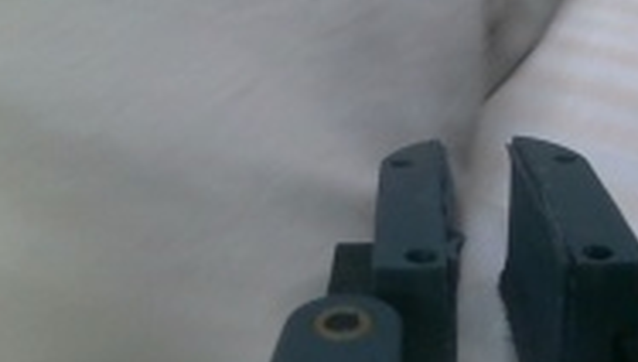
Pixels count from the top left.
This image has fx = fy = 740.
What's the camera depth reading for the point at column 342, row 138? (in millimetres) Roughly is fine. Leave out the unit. 110
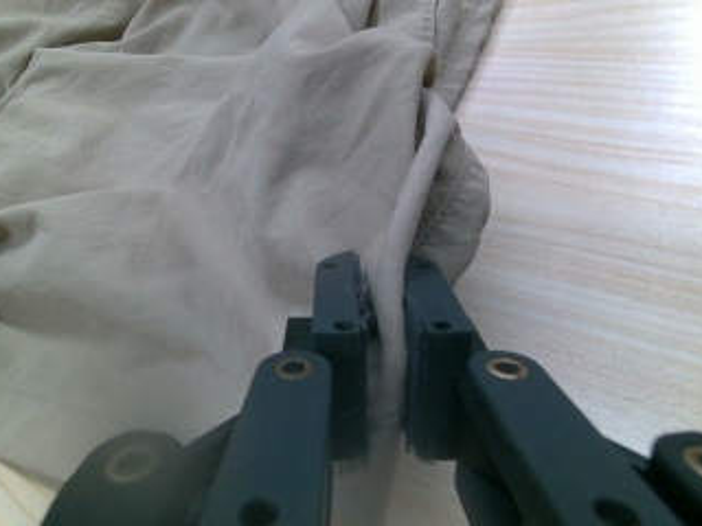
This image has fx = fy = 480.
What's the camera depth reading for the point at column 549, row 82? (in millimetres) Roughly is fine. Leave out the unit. 202
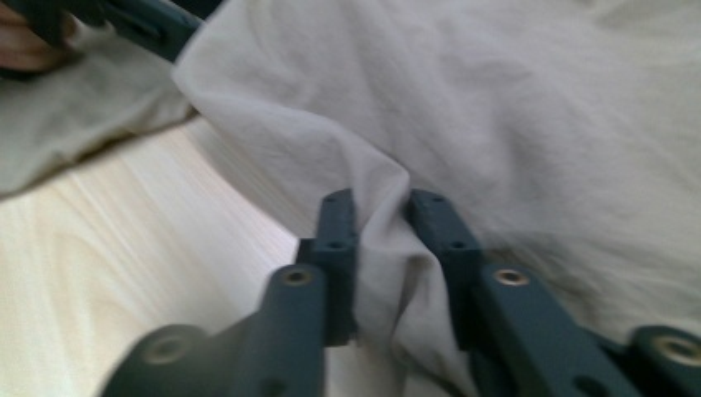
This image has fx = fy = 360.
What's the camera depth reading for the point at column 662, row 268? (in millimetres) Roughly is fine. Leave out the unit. 90
